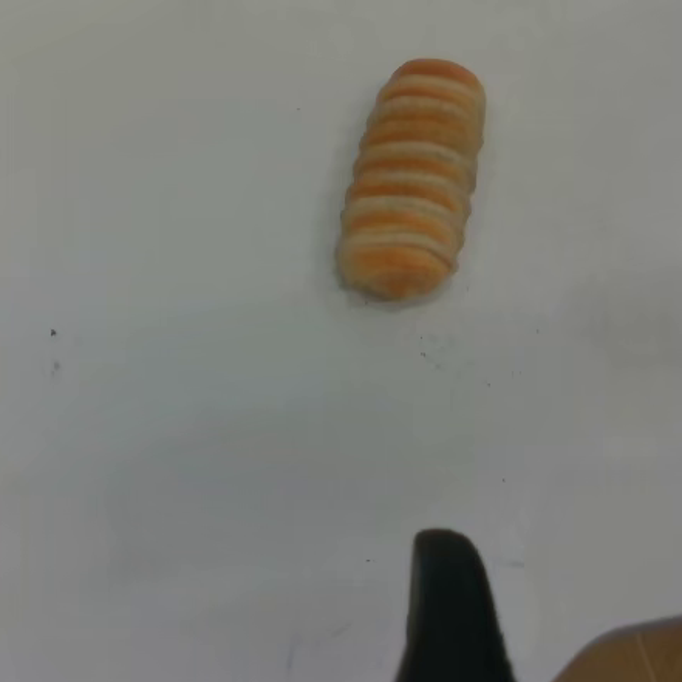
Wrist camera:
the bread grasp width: 64 millimeters
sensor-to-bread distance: 480 millimeters
